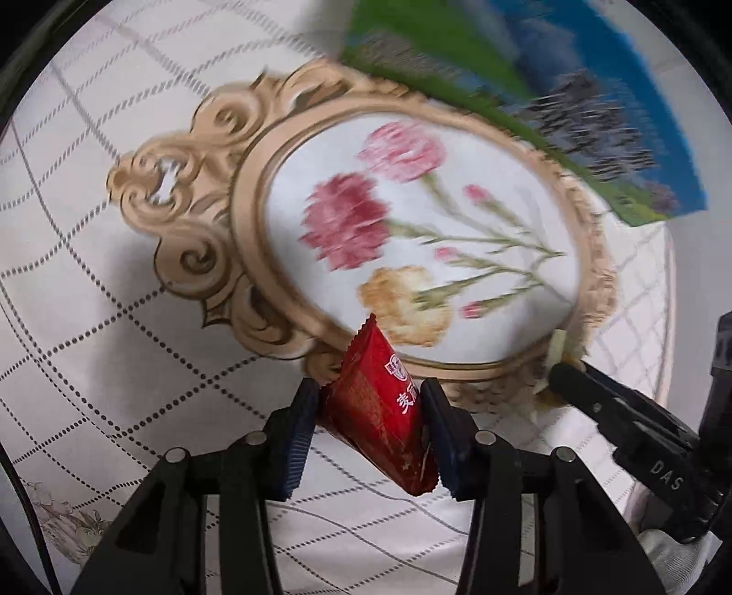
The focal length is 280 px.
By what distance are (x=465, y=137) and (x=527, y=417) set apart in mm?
204

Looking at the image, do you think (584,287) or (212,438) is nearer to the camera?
(212,438)

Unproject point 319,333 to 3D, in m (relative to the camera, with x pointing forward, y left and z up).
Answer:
(0.141, 0.025, -0.013)

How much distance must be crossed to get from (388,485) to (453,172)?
201 millimetres

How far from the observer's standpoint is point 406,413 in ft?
0.32

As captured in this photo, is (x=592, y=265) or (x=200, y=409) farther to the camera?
(x=592, y=265)

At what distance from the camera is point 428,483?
8.9 cm

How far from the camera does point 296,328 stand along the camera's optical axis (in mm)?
137

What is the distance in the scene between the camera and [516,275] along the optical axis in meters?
0.16

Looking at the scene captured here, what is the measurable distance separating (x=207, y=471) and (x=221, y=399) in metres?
0.07

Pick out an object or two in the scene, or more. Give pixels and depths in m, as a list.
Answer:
- red snack packet [382, 412]: 0.094 m

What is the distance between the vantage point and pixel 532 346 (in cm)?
17.4

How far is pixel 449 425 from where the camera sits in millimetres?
81

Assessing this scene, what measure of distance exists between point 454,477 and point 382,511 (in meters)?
0.13

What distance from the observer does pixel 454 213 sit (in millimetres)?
146

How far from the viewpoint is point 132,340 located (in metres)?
0.11

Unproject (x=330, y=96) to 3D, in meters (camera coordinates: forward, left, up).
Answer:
(0.117, 0.021, 0.112)

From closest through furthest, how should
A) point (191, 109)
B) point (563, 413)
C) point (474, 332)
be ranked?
point (191, 109)
point (474, 332)
point (563, 413)
